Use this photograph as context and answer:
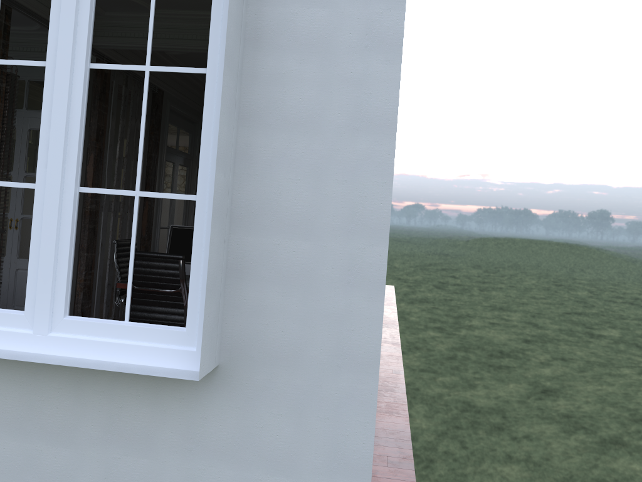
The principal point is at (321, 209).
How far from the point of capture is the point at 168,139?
7188mm

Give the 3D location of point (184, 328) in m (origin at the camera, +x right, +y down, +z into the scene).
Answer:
(-0.58, 0.50, 2.35)

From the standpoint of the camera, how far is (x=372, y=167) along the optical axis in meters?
2.38

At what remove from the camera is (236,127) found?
2446 millimetres

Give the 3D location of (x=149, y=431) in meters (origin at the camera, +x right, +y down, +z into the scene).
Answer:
(-0.76, 0.98, 2.47)

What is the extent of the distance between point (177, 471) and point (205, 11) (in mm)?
3513

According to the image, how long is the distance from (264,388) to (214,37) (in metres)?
1.52

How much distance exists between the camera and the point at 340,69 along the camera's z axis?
2.41 meters

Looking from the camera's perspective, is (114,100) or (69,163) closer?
(69,163)

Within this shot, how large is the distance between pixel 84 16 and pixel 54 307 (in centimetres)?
128

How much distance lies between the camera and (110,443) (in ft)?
8.16

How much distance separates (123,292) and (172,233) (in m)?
0.94

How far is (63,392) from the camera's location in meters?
2.52

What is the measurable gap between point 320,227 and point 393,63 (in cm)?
77

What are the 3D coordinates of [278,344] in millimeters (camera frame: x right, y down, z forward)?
(-184, 585, 2409)

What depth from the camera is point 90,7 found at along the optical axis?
2436 millimetres

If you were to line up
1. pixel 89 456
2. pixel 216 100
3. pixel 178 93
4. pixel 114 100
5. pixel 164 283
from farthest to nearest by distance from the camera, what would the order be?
pixel 178 93, pixel 114 100, pixel 164 283, pixel 89 456, pixel 216 100

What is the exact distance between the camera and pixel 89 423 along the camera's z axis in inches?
98.5

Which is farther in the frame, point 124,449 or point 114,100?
point 114,100

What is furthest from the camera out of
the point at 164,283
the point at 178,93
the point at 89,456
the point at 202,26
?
the point at 178,93

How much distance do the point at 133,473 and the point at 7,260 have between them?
4.04 meters

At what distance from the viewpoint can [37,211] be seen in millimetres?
2432

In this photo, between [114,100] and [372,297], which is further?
[114,100]
